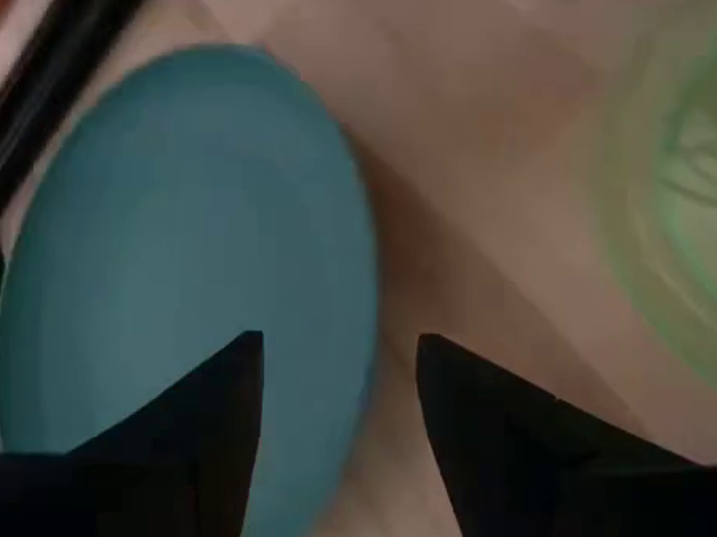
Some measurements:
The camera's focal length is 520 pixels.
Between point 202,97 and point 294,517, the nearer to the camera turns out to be point 294,517.
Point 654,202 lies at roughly 15.8 centimeters from the camera.
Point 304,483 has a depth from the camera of 18.2 centimeters.
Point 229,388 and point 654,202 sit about 13.9 centimeters from each other.
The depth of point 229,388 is 7.4 centimeters.
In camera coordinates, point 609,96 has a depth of 16.9 centimeters.
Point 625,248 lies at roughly 15.9 centimeters from the camera.
